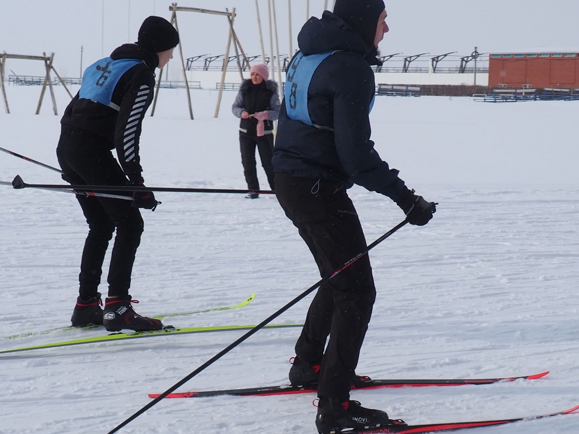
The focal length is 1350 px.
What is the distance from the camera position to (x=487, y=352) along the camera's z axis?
615 centimetres

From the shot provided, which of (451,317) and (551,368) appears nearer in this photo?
(551,368)

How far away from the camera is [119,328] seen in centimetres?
635

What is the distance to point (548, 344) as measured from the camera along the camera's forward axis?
633 centimetres

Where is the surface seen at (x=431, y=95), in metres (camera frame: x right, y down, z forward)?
(7.07, -6.10, 67.39)

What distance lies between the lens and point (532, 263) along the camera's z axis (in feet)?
30.8

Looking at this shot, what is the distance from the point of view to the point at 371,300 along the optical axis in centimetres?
460

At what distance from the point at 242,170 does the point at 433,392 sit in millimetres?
12625

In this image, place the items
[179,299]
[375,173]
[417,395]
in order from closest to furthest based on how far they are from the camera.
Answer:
[375,173]
[417,395]
[179,299]

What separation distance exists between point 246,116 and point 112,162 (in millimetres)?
7702

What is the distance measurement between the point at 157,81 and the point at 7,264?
24409 millimetres

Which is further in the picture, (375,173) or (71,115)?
(71,115)

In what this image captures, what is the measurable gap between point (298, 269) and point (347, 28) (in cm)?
483

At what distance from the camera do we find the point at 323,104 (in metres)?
4.33

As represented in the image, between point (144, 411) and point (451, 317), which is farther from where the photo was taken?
point (451, 317)

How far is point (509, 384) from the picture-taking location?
541 cm

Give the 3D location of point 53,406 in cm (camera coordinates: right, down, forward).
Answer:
(-86, 69, 489)

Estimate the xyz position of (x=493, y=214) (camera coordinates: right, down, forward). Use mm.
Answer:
(1966, -27, 12976)

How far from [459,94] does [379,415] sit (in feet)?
211

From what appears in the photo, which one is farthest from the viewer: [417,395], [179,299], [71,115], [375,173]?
[179,299]

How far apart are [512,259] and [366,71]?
5.56 m

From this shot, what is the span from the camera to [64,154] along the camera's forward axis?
6.17 m

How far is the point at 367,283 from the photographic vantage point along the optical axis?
15.0 ft
